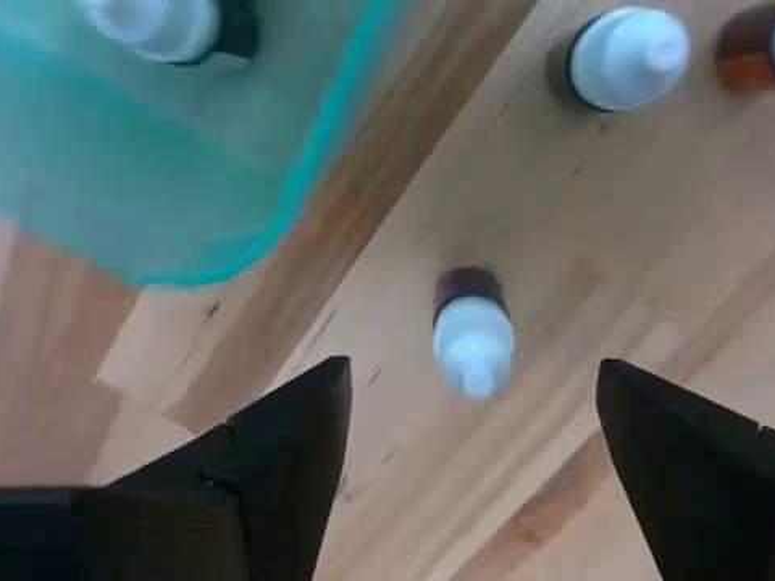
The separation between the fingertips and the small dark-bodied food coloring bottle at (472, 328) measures 1.4 cm.
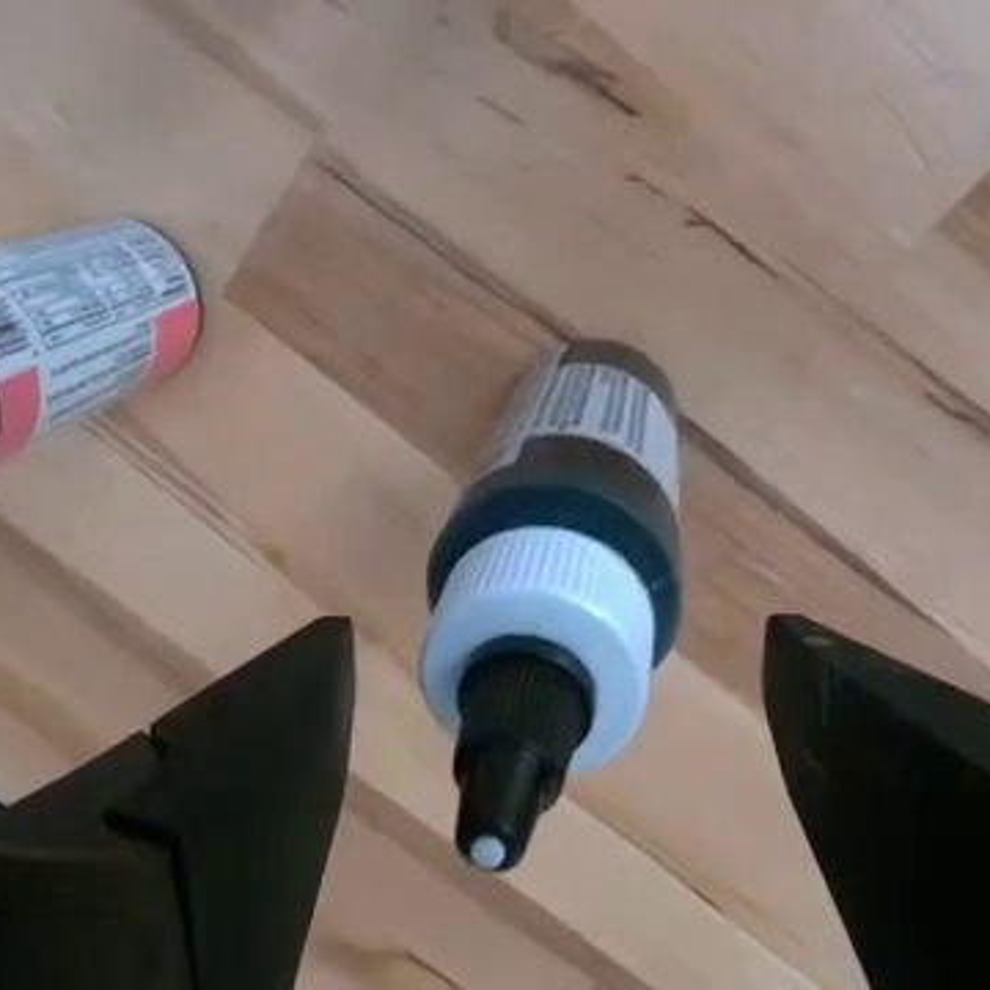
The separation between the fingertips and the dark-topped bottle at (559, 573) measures 1.2 cm.
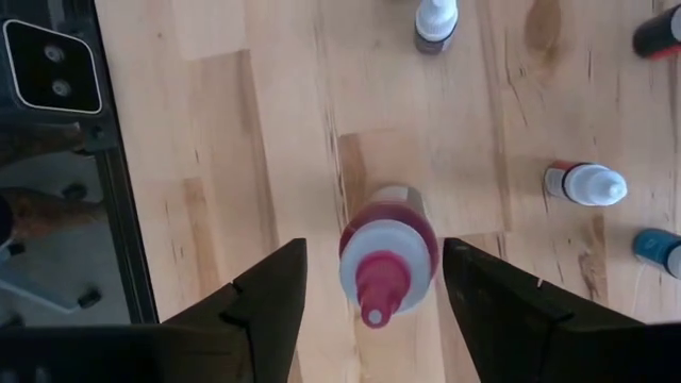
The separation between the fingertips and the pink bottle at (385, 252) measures 1.3 cm.
